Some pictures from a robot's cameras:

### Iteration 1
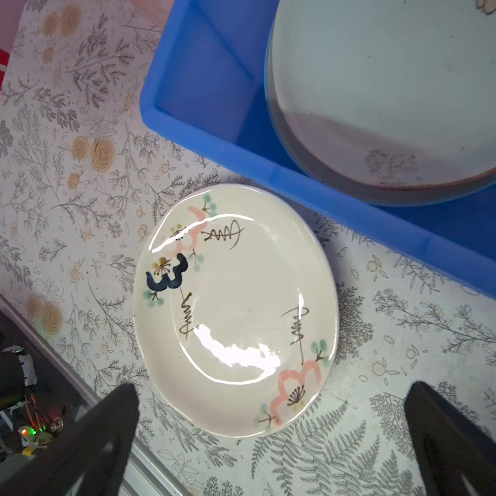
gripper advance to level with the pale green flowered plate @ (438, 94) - 13 cm
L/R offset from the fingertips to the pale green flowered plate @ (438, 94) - Right by 11 cm

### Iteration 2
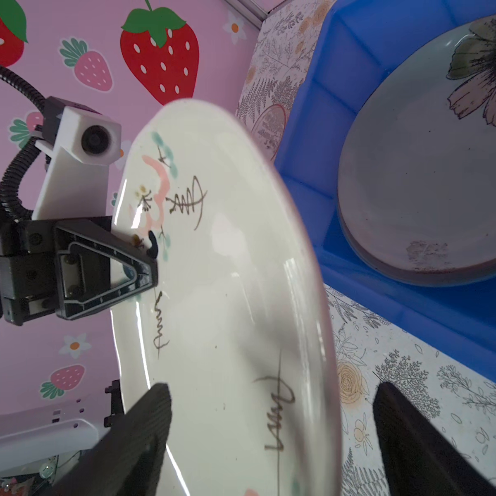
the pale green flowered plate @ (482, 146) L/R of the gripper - Right

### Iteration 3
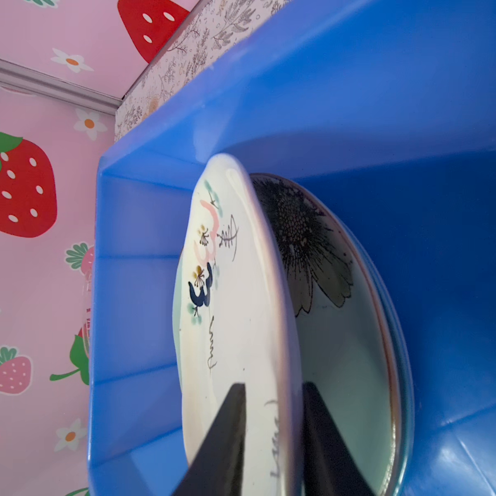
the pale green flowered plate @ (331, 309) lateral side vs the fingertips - Right

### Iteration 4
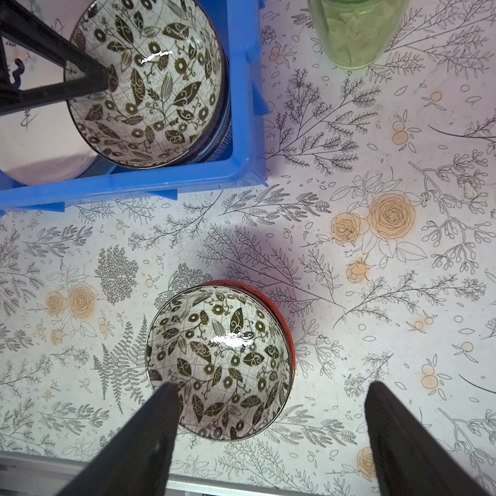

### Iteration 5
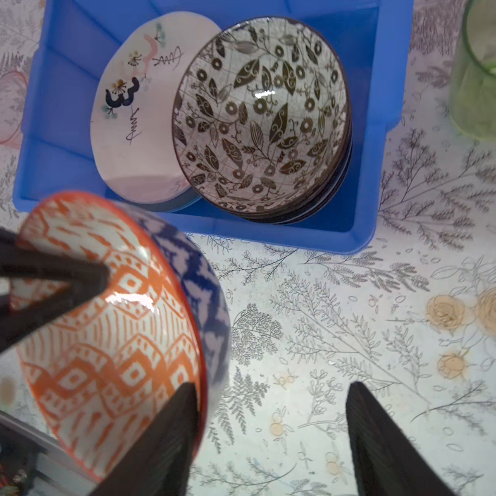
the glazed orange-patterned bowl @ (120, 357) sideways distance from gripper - Left by 9 cm
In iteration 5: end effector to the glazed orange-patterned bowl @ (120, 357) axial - 5 cm
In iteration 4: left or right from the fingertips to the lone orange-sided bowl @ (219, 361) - Left
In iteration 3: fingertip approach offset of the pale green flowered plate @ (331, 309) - 3 cm
